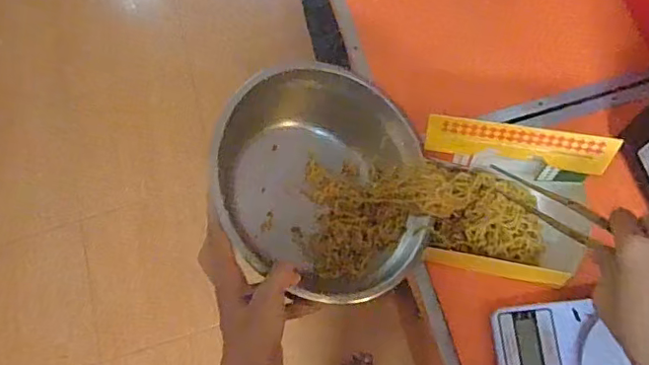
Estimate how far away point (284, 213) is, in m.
0.52
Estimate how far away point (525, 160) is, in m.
0.50
